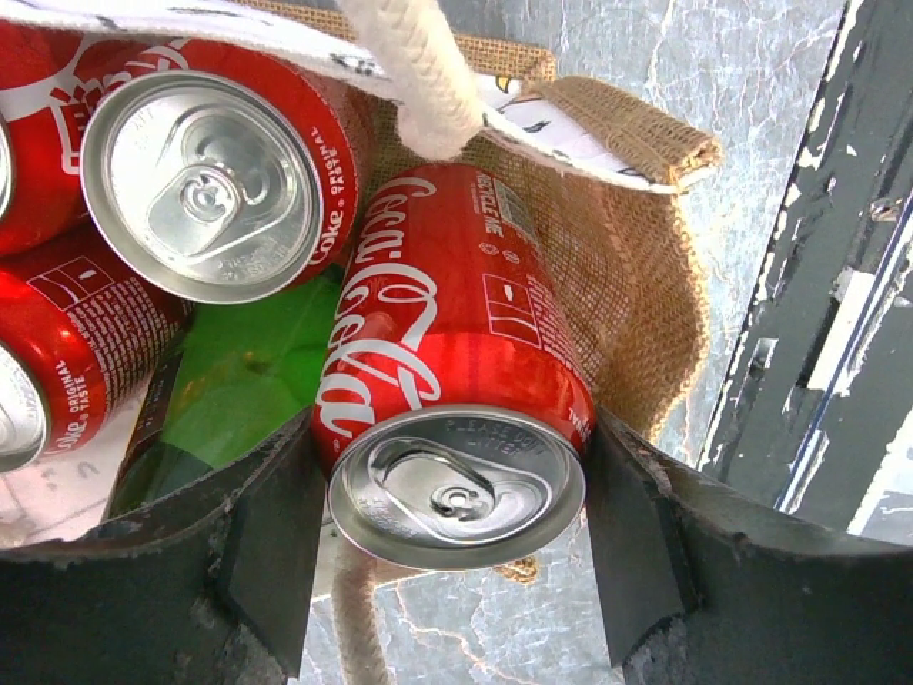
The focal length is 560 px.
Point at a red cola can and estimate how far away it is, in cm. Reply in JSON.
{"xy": [454, 414], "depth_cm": 10.4}
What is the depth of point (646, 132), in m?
0.108
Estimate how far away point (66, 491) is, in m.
0.180
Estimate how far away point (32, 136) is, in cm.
12.4
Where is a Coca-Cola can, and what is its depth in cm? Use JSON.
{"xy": [226, 163], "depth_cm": 12.2}
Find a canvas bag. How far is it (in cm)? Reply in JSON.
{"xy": [629, 243], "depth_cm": 12.5}
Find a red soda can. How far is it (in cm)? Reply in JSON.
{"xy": [54, 79], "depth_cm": 13.0}
